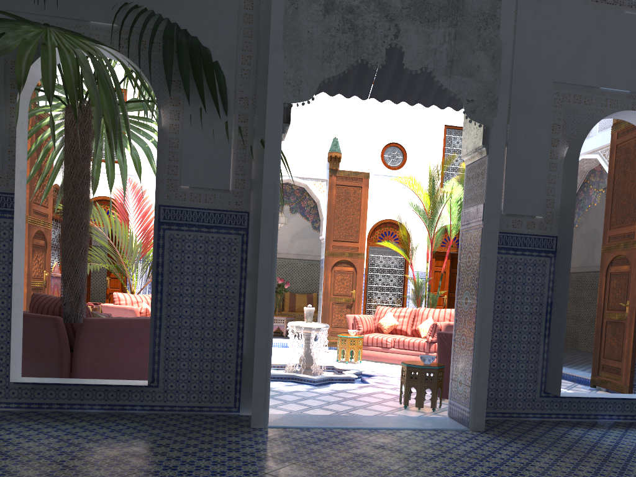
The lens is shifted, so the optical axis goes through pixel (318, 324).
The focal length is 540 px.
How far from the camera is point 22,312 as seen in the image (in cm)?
276

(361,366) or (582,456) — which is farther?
(361,366)

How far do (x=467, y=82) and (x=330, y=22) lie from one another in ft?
2.50

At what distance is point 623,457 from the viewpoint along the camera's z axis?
255cm

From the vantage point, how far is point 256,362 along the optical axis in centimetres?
270

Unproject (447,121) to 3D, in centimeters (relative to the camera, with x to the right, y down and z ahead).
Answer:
(187, -293, 785)

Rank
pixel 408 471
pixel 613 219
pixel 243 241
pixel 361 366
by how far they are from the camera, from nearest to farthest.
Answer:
1. pixel 408 471
2. pixel 243 241
3. pixel 613 219
4. pixel 361 366

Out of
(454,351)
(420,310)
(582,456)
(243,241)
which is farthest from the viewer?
(420,310)

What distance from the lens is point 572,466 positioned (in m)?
2.35

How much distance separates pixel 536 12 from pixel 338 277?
4796mm

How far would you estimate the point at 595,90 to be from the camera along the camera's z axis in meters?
3.22

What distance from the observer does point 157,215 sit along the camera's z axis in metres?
2.83

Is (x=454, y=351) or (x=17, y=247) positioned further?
(x=454, y=351)

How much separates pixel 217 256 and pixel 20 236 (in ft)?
3.16

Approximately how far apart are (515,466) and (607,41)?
2.59 metres

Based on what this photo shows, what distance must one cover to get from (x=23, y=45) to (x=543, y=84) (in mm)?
2695

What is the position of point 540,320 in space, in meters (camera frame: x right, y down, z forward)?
(1.33, -0.03, 3.25)

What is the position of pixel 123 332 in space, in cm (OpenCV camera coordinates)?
(-129, 5, 361)

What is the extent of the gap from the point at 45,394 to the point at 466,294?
91.0 inches

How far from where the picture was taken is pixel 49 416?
2.72m

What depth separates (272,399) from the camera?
3.94 metres

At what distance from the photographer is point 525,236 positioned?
3.20 meters
